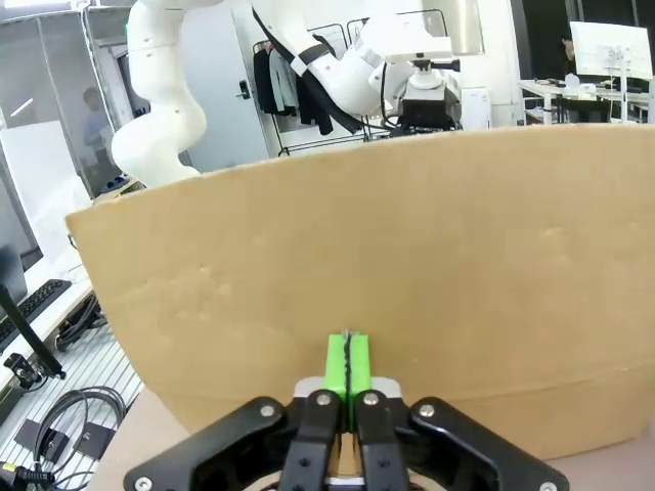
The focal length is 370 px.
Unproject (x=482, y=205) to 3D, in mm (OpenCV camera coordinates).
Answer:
(54, -17, 118)

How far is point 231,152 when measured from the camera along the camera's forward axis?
153.46 inches

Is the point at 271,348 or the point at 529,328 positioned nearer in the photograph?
the point at 529,328

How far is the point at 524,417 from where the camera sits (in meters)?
0.173

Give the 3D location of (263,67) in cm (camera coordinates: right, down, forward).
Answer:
(-64.5, -189.5, 331.6)

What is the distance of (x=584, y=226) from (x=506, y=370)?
0.261ft

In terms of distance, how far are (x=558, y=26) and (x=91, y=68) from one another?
4682 mm

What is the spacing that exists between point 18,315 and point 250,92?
11.699 ft

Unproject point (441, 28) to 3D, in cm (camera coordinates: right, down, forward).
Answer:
(113.3, -225.6, 302.3)

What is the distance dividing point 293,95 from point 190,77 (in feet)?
3.797

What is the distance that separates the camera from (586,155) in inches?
3.96

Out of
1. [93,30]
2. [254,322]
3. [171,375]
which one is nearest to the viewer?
[254,322]

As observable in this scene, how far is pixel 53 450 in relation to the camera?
0.422 m

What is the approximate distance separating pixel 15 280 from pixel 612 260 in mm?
1253

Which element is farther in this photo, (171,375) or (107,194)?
(107,194)

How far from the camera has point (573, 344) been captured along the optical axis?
0.140m

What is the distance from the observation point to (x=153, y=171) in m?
0.626

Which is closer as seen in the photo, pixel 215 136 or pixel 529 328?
pixel 529 328

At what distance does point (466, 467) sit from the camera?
0.299 ft

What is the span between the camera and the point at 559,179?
10.7 cm

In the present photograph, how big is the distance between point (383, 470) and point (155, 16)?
0.717 metres

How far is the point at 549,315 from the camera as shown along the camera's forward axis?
13.5cm

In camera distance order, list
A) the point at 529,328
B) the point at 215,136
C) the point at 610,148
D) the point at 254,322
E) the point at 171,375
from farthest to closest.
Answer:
the point at 215,136
the point at 171,375
the point at 254,322
the point at 529,328
the point at 610,148
